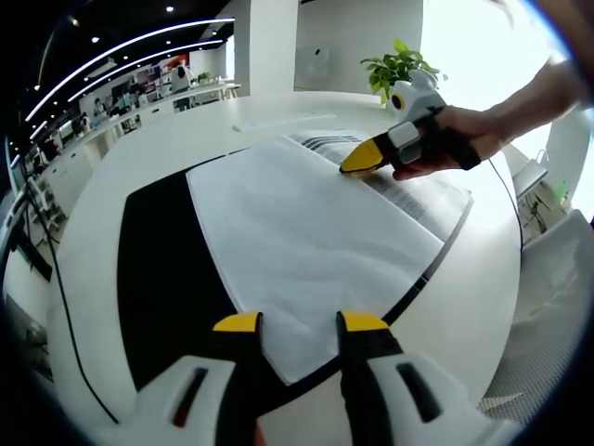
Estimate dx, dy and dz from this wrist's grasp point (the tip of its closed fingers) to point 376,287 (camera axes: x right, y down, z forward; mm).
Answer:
(55, -9, 21)

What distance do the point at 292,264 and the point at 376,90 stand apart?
953mm

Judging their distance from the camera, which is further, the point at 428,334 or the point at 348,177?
the point at 348,177

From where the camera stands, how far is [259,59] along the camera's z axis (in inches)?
76.02

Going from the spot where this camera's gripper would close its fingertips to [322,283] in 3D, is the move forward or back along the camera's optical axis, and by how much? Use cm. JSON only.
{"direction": "forward", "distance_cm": 2.4}

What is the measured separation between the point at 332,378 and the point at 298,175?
217 millimetres

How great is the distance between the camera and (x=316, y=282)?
141 mm

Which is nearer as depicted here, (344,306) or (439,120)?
(344,306)

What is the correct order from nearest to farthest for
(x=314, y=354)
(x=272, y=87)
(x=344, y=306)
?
(x=314, y=354) → (x=344, y=306) → (x=272, y=87)

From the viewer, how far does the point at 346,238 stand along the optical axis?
17.0 centimetres

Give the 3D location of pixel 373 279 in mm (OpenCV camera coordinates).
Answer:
(58, 44, 141)

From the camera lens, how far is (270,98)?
2.496 feet

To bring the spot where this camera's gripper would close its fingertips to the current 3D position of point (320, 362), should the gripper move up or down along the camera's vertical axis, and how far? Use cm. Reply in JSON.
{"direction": "down", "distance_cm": 2.9}

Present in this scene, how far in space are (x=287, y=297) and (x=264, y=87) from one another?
2970 millimetres

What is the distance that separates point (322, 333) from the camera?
11.3cm

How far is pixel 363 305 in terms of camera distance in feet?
0.417

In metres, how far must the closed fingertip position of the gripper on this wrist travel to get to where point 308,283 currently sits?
0.028

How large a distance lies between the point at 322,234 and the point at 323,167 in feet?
0.374

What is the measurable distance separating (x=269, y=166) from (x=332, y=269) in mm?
171

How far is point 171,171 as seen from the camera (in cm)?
26.6

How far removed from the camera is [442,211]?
0.651ft

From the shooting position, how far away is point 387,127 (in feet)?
1.571

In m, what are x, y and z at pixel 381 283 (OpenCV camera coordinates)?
(0.064, 0.048, 0.138)

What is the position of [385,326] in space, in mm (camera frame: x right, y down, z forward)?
(44, 54, 84)

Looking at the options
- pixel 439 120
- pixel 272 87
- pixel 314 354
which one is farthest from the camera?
pixel 272 87

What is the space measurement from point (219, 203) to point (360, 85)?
2976 millimetres

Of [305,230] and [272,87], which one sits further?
[272,87]
